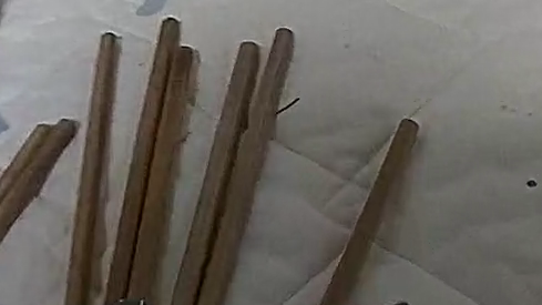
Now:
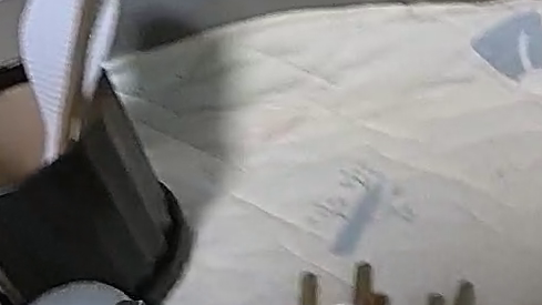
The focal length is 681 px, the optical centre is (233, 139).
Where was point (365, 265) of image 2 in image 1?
[171, 21]
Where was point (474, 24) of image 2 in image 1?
out of view
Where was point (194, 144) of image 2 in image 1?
out of view
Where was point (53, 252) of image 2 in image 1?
out of view
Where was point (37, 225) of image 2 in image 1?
out of view
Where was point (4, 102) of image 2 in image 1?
out of view
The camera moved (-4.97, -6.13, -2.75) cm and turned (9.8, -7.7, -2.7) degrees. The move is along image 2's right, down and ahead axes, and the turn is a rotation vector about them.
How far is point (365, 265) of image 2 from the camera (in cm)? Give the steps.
Same point in image 1: (171, 21)
Lens distortion: small
Without the rotation = (171, 21) rotated by (-9.8, 7.7, 2.7) degrees = (266, 138)
Shift in y = 138 - 265 = -127 px
Pixels from centre = 138 - 139 = -1 px
Depth = (focal length * move down - pixels from centre * move ahead) / shift = (681 * (-6.13) - (-1) * (-2.75)) / (-127) = (-4174.53 - 2.75) / (-127) = -4177.28 / (-127) = 32.9 cm
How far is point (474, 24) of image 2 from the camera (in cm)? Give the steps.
Same point in image 1: out of view, so can't triangulate
Depth ≈ 38.0 cm
